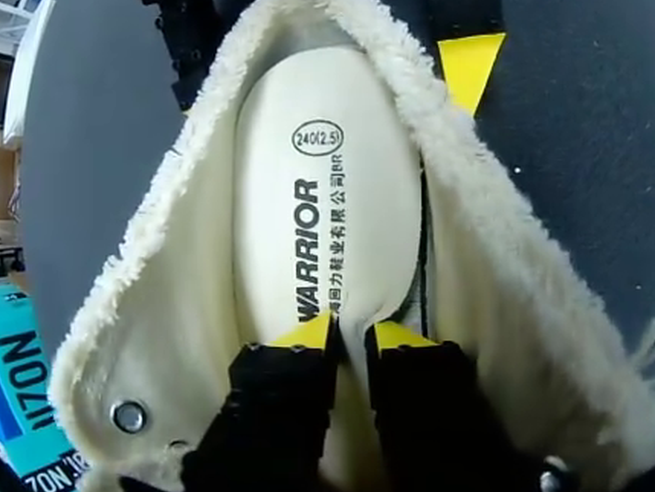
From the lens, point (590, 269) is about 9.1 cm away.
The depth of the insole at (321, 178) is 9.6 cm.
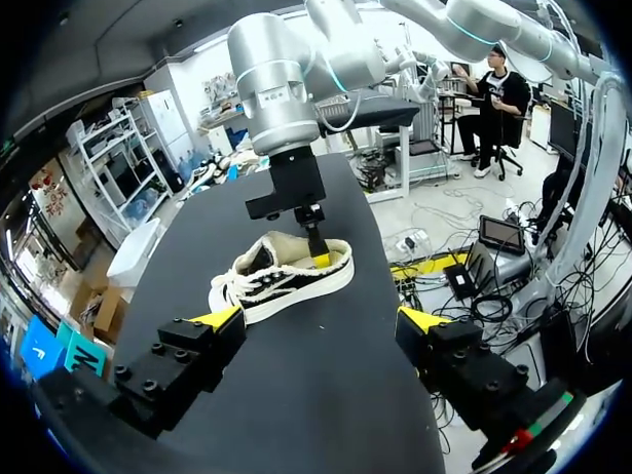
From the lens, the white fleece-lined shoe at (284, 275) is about 29.6 cm away.
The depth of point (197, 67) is 317.1 cm.
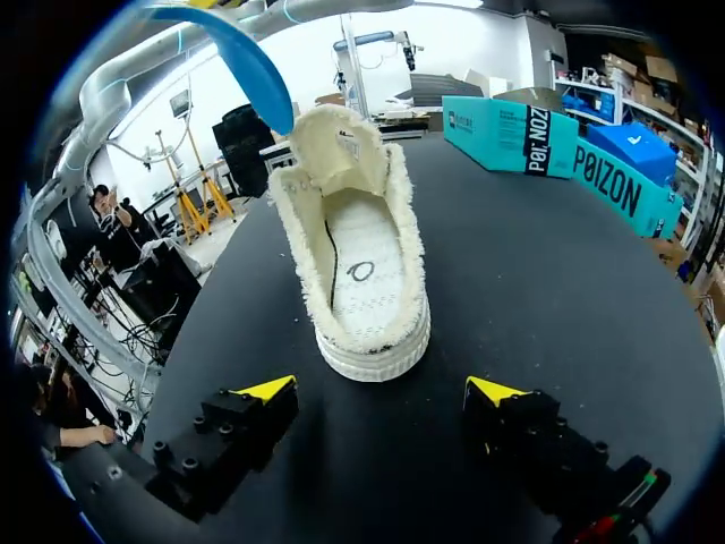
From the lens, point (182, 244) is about 242.4 cm away.
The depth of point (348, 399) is 13.8 cm.
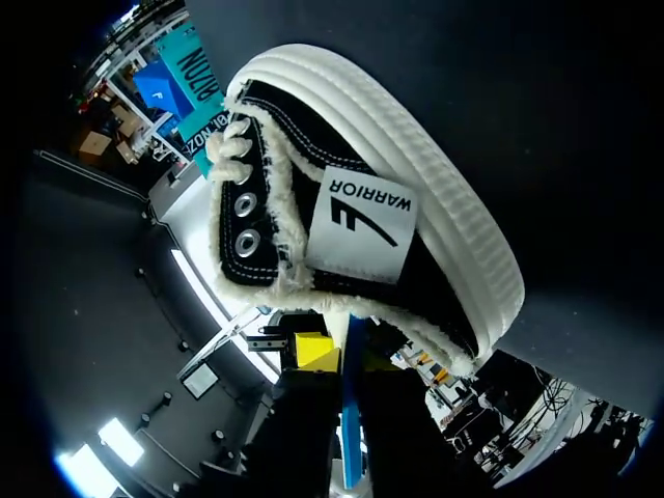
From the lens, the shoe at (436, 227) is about 7.8 cm away.
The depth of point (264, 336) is 20.7 cm.
